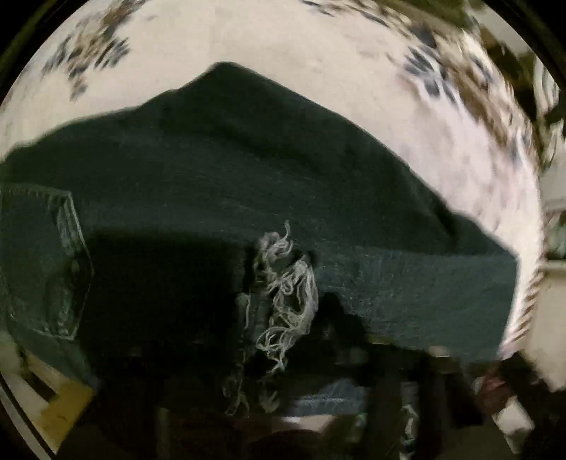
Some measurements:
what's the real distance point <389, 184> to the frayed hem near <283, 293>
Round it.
About 9 cm

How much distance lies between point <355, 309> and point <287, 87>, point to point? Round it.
About 14 cm

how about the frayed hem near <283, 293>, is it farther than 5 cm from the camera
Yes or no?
Yes

